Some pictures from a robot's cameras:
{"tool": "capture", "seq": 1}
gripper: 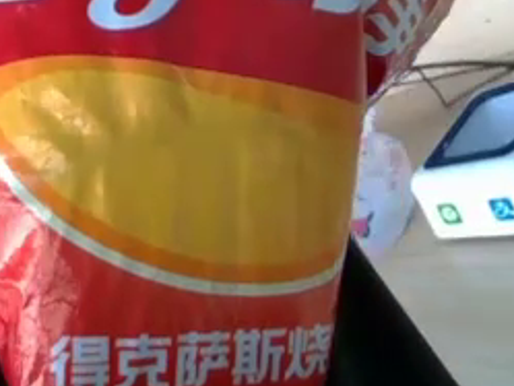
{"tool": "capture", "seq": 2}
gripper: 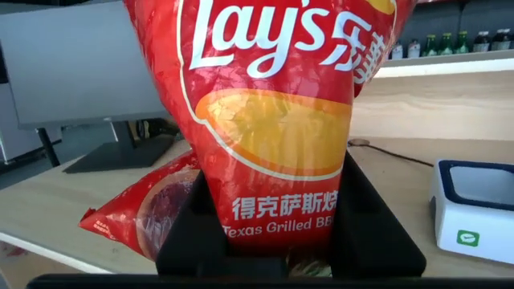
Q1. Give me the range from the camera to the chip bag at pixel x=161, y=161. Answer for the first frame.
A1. 65 millimeters

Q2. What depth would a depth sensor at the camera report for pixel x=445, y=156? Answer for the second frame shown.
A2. 551 millimeters

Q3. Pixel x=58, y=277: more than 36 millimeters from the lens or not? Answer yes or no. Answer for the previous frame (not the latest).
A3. yes

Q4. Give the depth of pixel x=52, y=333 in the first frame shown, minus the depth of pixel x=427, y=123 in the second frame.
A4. -522 millimeters

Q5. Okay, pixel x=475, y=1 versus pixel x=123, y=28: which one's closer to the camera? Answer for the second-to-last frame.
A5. pixel x=123, y=28

